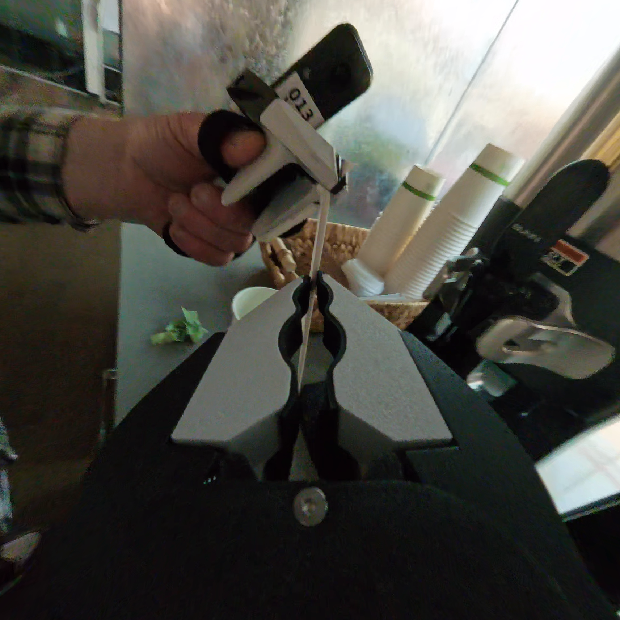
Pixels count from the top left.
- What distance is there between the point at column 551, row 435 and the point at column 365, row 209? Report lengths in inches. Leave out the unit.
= 26.6
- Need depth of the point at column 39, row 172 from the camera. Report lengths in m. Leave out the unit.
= 0.223
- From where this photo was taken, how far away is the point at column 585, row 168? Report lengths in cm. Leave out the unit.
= 16.0
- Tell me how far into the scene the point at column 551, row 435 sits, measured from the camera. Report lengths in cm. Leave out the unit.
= 29.8
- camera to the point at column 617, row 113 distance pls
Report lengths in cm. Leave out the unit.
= 20.8
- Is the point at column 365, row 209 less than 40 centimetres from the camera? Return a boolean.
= false
